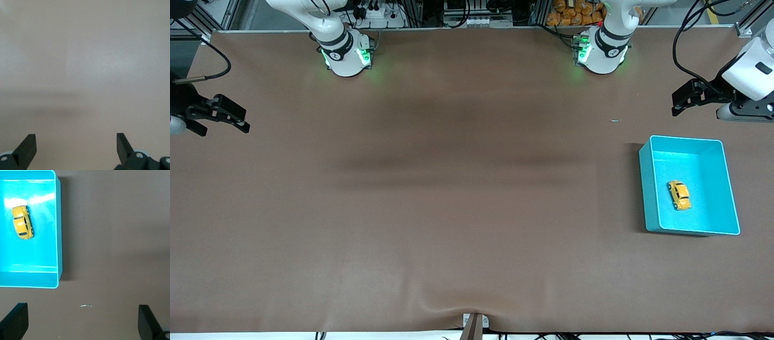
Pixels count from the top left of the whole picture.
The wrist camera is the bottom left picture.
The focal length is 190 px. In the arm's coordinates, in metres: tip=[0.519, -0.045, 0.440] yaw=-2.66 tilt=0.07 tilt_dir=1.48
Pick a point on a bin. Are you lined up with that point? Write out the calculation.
Bin: at (58, 232)
Going straight down, the gripper lands at: (97, 243)
Offset right in the picture ≈ -0.110 m
Offset up in the picture ≈ 0.043 m
Picture right, in the arm's axes = (cos(yaw), sin(yaw)) = (cos(-2.66), sin(-2.66)) = (-0.886, -0.463)
Picture up, in the arm's axes = (-sin(yaw), cos(yaw)) = (0.463, -0.886)
Move = offset right × picture right + offset up × picture up = -0.110 × (-0.886, -0.463) + 0.043 × (0.463, -0.886) = (0.117, 0.013) m
Target = tip + move = (0.519, -0.045) + (0.117, 0.013) = (0.636, -0.032) m
Length of the move = √(0.117² + 0.013²) = 0.118 m
Lined up (within 0.02 m)? 0.118 ≥ 0.02, so no
